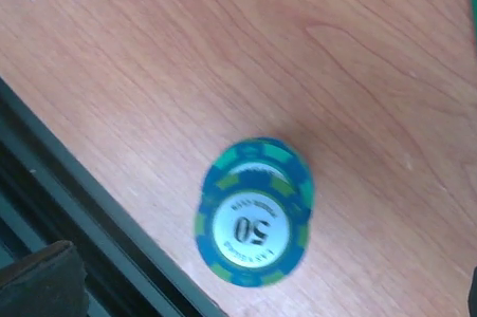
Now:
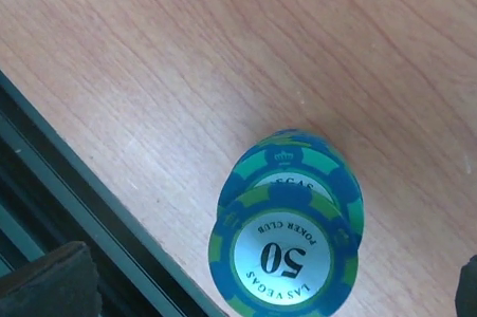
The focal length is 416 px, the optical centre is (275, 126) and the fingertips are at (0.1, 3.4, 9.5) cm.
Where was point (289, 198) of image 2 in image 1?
[254, 181]
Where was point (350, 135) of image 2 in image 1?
[311, 142]
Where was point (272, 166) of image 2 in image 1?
[241, 158]
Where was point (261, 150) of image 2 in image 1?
[233, 147]
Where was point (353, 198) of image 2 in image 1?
[304, 179]
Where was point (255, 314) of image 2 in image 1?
[231, 276]
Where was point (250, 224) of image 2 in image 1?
[225, 203]
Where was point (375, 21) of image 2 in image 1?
[327, 49]
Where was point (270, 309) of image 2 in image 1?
[243, 271]
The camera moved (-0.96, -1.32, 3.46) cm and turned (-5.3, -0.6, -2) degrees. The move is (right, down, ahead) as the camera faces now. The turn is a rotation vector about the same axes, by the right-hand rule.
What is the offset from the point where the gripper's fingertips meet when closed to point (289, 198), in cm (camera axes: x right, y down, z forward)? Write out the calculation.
In image 1: (254, 181)
Lens distortion: small
Corrected for the turn = (254, 181) rotated by (5.3, 0.6, 2) degrees = (257, 142)
Parallax in y = 142 − 198 = -56 px
Pixels from centre = 142 − 126 = 16 px
Depth = (focal length × move down − pixels from centre × move ahead) / parallax = (416 × (-1.32) − 16 × 3.46) / (-56) = (-549.12 − 55.36) / (-56) = -604.48 / (-56) = 10.8 cm
Right of the camera = (x − centre x) × depth / focal length = (289 − 275) × 10.8 / 416 = 0.4 cm
Down from the camera = (y − centre y) × depth / focal length = (198 − 126) × 10.8 / 416 = 1.9 cm
Offset = (right, down, depth) − fingertips = (0.4, 1.9, 10.8) − (0.1, 3.4, 9.5) = (0.3, -1.5, 1.3) cm
Between the fingers? no
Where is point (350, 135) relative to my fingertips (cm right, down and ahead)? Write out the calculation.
In image 1: (311, 142)
Lens distortion: small
Corrected for the turn = (311, 142) rotated by (5.3, 0.6, 2) degrees = (316, 105)
Parallax in x = 316 − 350 = -34 px
Pixels from centre = 316 − 275 = 41 px
Depth = (focal length × move right − pixels from centre × move ahead) / parallax = (416 × (-0.96) − 41 × 3.46) / (-34) = (-399.36 − 141.86) / (-34) = -541.22 / (-34) = 15.9 cm
Right of the camera = (x − centre x) × depth / focal length = (350 − 275) × 15.9 / 416 = 2.9 cm
Down from the camera = (y − centre y) × depth / focal length = (135 − 126) × 15.9 / 416 = 0.3 cm
Offset = (right, down, depth) − fingertips = (2.9, 0.3, 15.9) − (0.1, 3.4, 9.5) = (2.8, -3.1, 6.4) cm
Between the fingers? no
